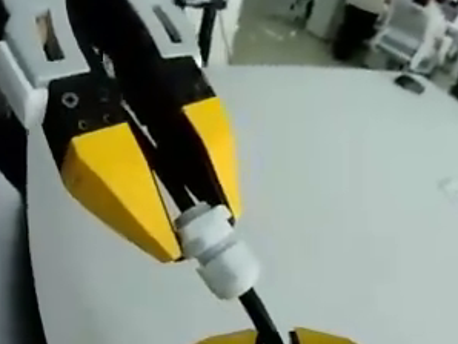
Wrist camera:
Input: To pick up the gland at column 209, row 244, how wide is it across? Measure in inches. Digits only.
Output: 0.7
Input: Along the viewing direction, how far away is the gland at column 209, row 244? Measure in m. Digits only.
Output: 0.102
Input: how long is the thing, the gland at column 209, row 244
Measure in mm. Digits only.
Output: 33
